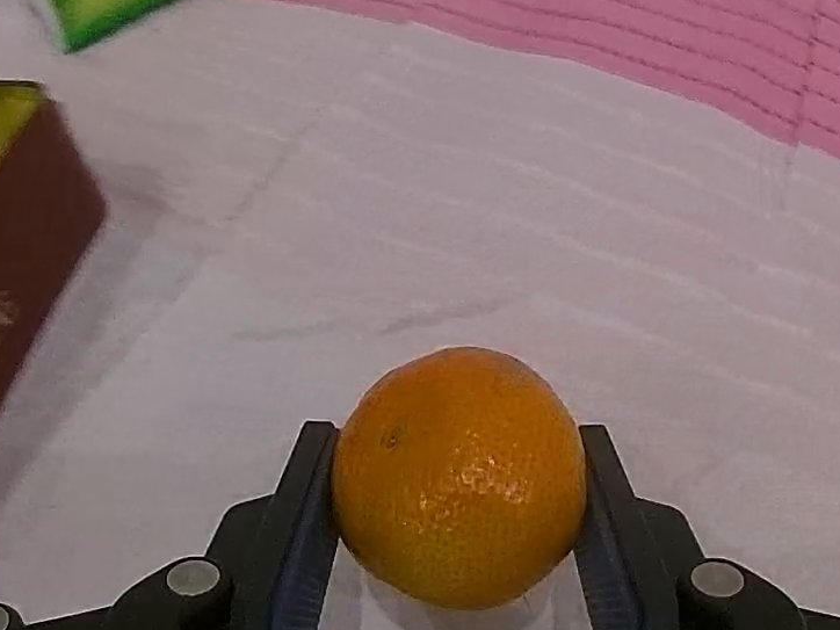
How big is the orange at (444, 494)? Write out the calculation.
Actual span ~ 3.8 cm
Opposite edges: (369, 570), (551, 388)
Span in pixels = sqrt((551 - 369)**2 + (570 - 388)**2) = 257 px
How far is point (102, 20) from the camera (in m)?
0.29
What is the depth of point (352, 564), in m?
0.15
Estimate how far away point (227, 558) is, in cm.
8.3
